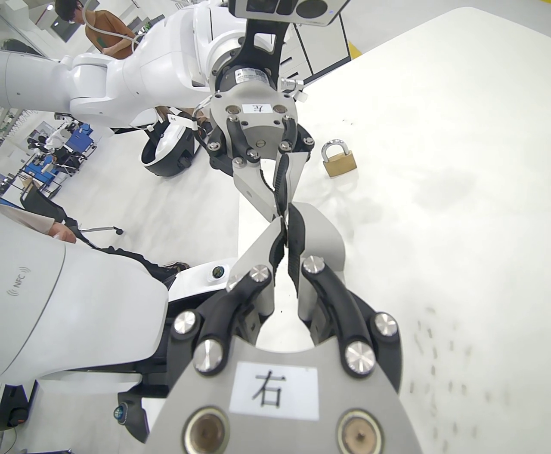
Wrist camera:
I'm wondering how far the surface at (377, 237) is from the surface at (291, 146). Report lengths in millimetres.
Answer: Just about 163 mm.
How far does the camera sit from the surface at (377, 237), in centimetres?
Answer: I'd say 24.6 cm.
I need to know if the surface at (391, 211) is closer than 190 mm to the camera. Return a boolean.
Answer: false
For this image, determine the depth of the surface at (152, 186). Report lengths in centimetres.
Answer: Around 213.9 cm.
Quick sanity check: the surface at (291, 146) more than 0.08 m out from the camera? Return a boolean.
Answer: true
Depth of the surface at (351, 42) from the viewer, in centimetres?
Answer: It's 202.2 cm away.
